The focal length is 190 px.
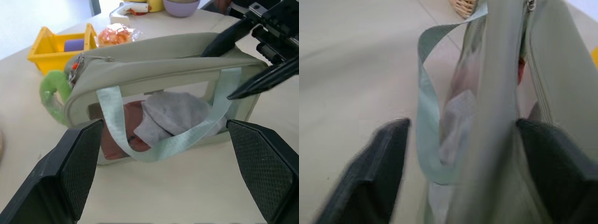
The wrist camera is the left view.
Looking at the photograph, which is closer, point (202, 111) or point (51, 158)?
point (51, 158)

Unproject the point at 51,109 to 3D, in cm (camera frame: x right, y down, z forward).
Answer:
(-12.6, -0.4, 23.5)

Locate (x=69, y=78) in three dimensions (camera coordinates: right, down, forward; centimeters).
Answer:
(-9.3, -4.0, 21.4)

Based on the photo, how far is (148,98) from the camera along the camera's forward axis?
0.28 m

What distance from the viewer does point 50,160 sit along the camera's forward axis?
0.204 ft

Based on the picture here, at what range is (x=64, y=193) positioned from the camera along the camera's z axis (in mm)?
61

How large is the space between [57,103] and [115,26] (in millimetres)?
355

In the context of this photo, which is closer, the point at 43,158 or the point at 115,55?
the point at 43,158

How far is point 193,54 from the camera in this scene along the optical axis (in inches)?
9.15

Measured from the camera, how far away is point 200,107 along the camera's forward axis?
0.28 m

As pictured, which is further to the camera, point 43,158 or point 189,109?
point 189,109

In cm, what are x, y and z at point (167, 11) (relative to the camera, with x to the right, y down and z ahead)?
(6.8, -37.5, 67.4)

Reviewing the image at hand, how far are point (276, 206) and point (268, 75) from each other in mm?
149

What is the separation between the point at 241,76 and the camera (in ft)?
0.67

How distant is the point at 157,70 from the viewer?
180 millimetres

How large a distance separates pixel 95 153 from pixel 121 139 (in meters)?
0.11

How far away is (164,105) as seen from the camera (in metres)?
0.28

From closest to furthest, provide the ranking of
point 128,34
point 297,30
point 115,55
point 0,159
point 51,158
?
1. point 51,158
2. point 297,30
3. point 115,55
4. point 0,159
5. point 128,34

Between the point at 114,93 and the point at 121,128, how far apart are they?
0.128ft

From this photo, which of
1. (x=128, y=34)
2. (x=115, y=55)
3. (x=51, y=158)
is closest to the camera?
(x=51, y=158)

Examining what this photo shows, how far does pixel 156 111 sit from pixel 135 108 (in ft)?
0.12

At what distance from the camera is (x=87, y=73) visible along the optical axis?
0.20 m

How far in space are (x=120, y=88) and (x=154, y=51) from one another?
7.7cm
